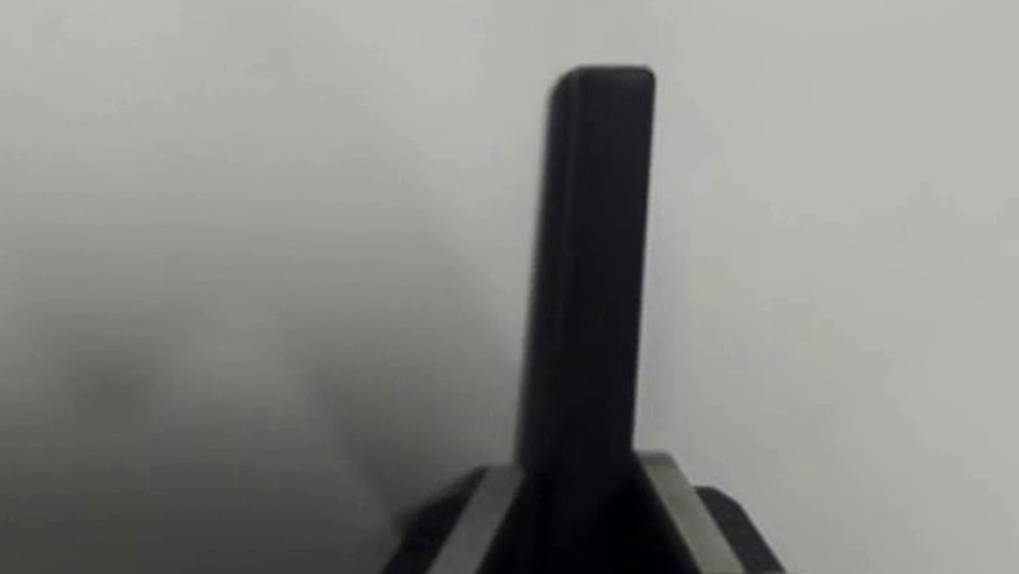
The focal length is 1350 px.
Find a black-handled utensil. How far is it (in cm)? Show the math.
Pixel: (598, 221)
Endpoints: (567, 534), (603, 65)
Apparent size = sqrt((603 - 567)^2 + (534 - 65)^2) = 470 px
Real size: about 5.8 cm
Distance from the camera = focal length * real size / apparent size = 1350 * 5.8 / 470 = 16.7 cm
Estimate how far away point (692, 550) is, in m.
0.140
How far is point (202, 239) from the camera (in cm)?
15.3
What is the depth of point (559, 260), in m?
0.165
